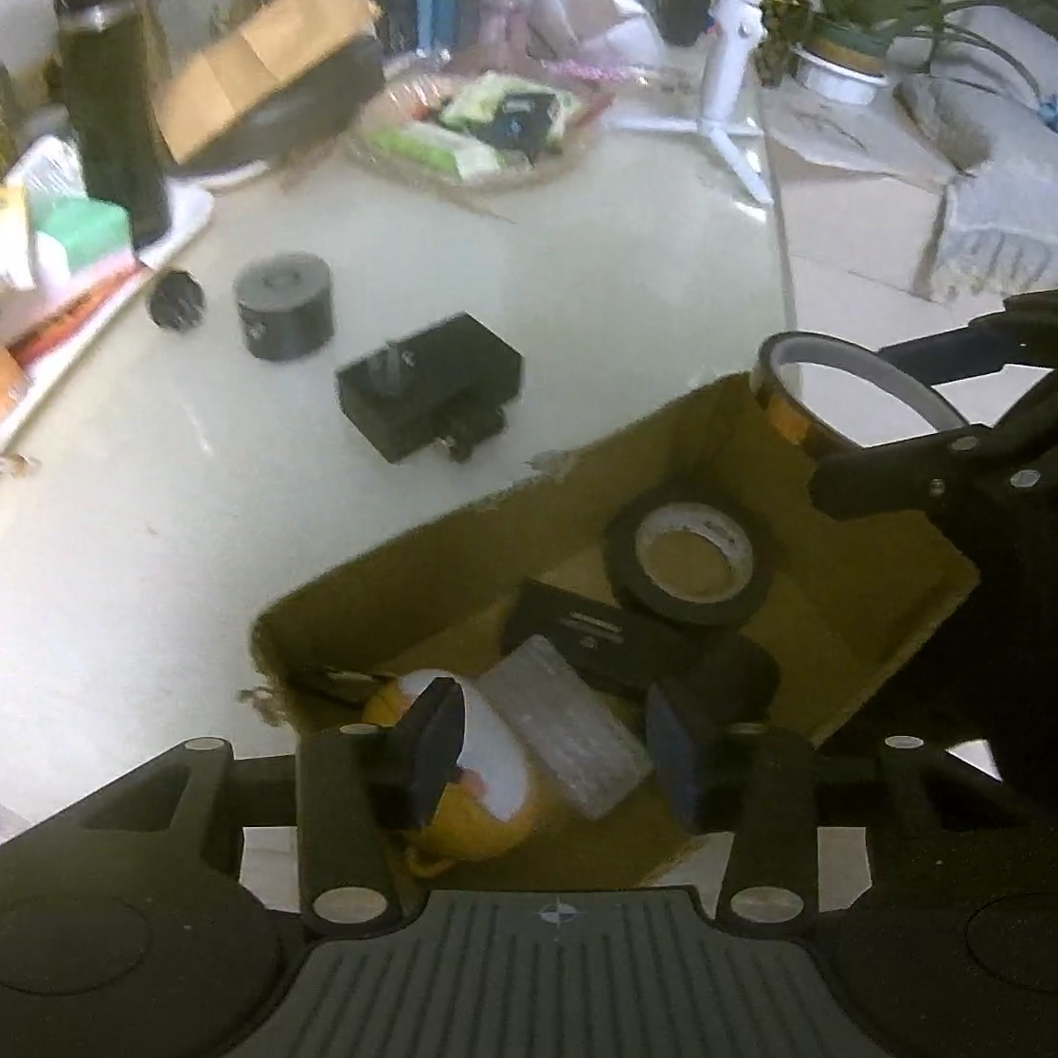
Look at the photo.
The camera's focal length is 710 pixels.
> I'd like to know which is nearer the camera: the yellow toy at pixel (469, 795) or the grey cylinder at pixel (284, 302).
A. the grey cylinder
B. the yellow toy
B.
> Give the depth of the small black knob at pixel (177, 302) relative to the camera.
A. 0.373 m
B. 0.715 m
A.
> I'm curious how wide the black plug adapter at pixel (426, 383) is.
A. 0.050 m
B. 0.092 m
B.
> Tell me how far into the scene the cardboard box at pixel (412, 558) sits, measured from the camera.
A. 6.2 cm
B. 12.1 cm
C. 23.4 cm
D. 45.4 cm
C.
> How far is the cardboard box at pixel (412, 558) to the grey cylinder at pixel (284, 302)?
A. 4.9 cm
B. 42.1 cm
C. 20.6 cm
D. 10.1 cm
C.
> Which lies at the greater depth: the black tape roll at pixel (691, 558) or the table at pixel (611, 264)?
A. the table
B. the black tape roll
A.
